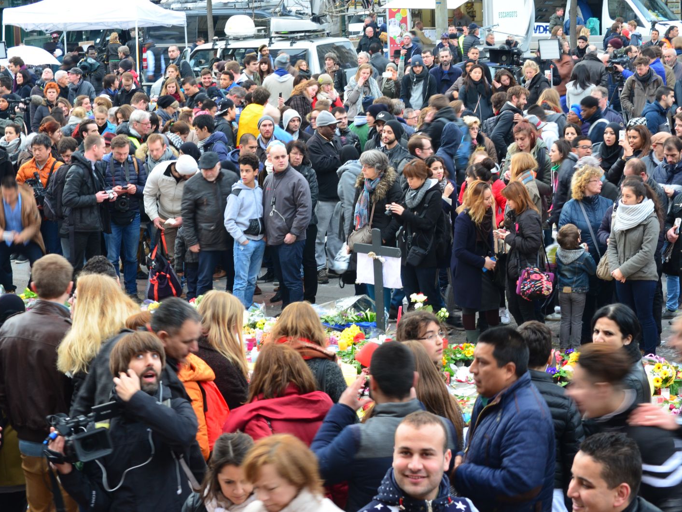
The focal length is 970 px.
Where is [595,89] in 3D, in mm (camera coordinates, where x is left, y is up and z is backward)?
(-3240, 2118, -12392)

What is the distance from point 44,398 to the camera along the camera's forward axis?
16.8ft

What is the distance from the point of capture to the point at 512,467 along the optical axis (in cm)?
379

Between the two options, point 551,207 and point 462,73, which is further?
point 462,73

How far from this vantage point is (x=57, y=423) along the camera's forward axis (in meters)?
4.10

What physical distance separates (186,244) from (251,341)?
2.46m

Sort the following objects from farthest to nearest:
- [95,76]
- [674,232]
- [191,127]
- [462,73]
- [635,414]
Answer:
1. [95,76]
2. [462,73]
3. [191,127]
4. [674,232]
5. [635,414]

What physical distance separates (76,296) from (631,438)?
2978mm

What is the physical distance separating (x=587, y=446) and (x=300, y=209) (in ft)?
20.9

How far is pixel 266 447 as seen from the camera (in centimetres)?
346

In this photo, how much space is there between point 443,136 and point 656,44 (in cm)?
1146

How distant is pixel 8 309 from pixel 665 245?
18.9ft

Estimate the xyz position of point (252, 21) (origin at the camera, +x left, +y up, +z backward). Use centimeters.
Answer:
(203, 535, -2216)

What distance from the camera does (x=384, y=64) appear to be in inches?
801

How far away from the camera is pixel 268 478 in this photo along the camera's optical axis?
11.1 ft

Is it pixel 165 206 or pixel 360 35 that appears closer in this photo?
pixel 165 206

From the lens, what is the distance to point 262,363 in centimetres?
455

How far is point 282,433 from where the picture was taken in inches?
159

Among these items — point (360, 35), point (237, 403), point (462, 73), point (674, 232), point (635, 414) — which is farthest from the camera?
point (360, 35)

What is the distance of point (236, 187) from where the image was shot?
9.70 metres

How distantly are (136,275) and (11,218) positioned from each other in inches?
69.8

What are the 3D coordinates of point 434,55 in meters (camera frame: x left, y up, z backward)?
(-1.88, 4.04, -19.62)
